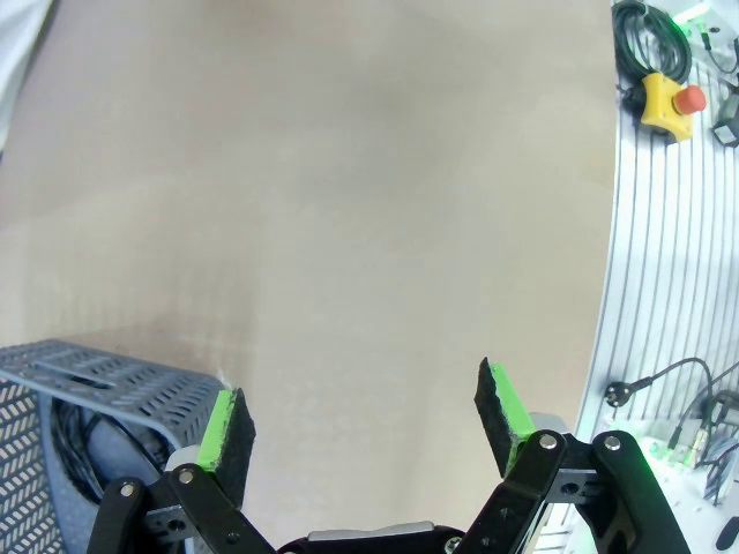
How far from the camera would you say the yellow emergency-stop button @ column 670, row 102 is in millimeters? Reply in plain English.
Answer: Somewhere near 422 mm.
I need to know which is nearer the camera, the spot at column 143, row 511 or the spot at column 237, row 215. Reply in plain English.
Answer: Should be the spot at column 143, row 511.
If I'm looking through this camera, how far away is the spot at column 47, row 292 in millimeters? Reply in plain English.
Answer: 304 mm from the camera.
Please report the distance between the lens and the spot at column 510, row 36. [millimeters] Reply in plain English.
Answer: Its depth is about 318 mm.
